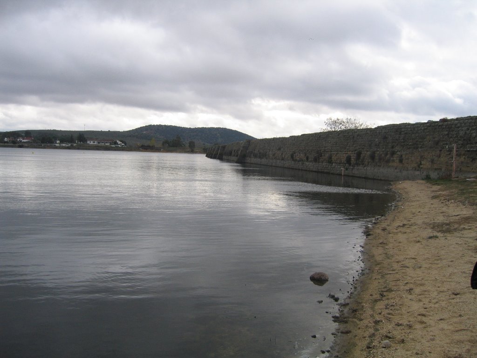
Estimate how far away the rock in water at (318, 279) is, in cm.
679.7
